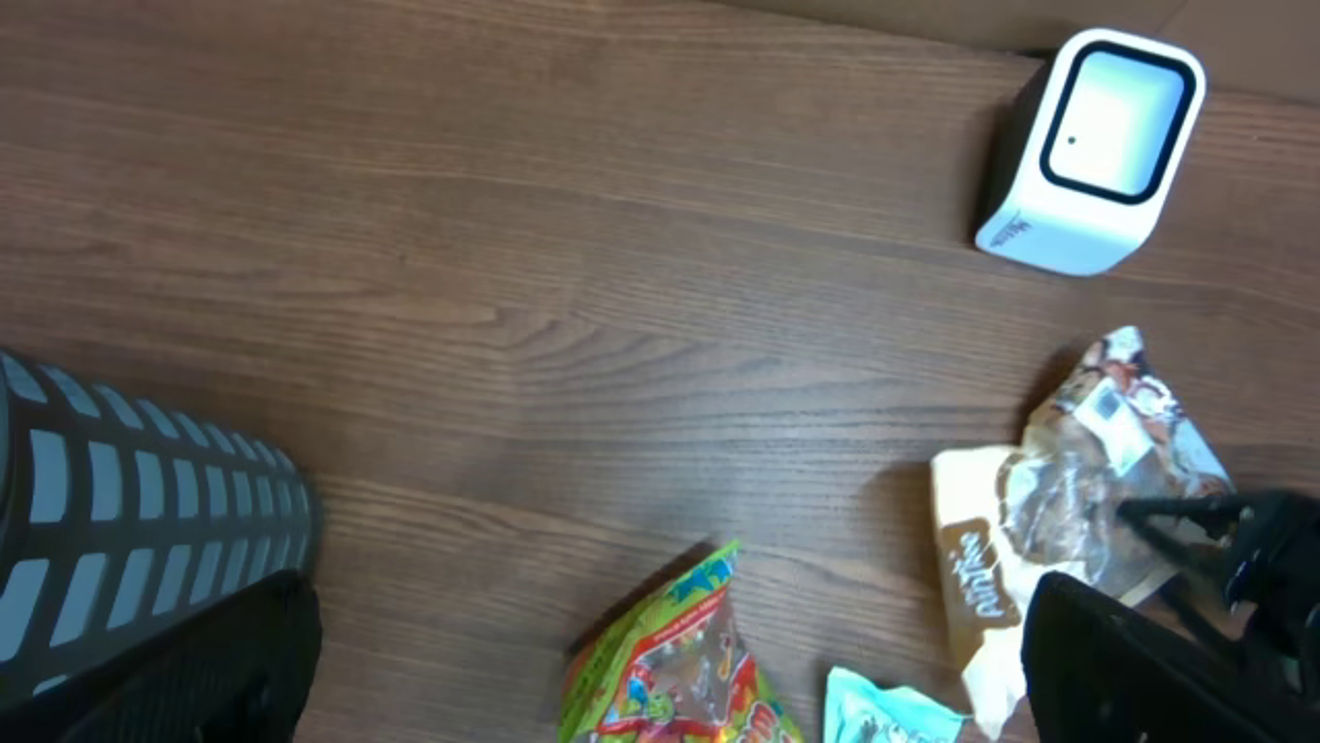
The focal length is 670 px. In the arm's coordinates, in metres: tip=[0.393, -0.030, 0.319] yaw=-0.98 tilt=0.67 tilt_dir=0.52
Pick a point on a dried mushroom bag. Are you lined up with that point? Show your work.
Dried mushroom bag: pixel (1028, 496)
Spot straight below the gripper: (630, 536)
Gap right in the picture ≈ 0.231 m
Gap up in the picture ≈ 0.025 m
Picture right, in the arm's axes = (cos(yaw), sin(yaw)) = (cos(-0.98), sin(-0.98)) = (0.557, -0.830)
Picture up, in the arm's axes = (-sin(yaw), cos(yaw)) = (0.830, 0.557)
Move = gap right × picture right + gap up × picture up = 0.231 × (0.557, -0.830) + 0.025 × (0.830, 0.557) = (0.149, -0.178) m
Goal = tip + move = (0.393, -0.030) + (0.149, -0.178) = (0.542, -0.208) m
Distance to move = √(0.149² + (-0.178)²) = 0.232 m
Lined up (within 0.02 m)? 0.232 ≥ 0.02, so no
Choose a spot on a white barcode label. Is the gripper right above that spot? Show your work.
White barcode label: pixel (1106, 413)
Spot straight below the gripper: (630, 536)
Gap right in the picture ≈ 0.286 m
Gap up in the picture ≈ 0.074 m
Picture right, in the arm's axes = (cos(yaw), sin(yaw)) = (cos(-0.98), sin(-0.98)) = (0.557, -0.830)
Picture up, in the arm's axes = (-sin(yaw), cos(yaw)) = (0.830, 0.557)
Move = gap right × picture right + gap up × picture up = 0.286 × (0.557, -0.830) + 0.074 × (0.830, 0.557) = (0.221, -0.196) m
Goal = tip + move = (0.393, -0.030) + (0.221, -0.196) = (0.614, -0.226) m
Distance to move = √(0.221² + (-0.196)²) = 0.295 m
Lined up (within 0.02 m)? 0.295 ≥ 0.02, so no
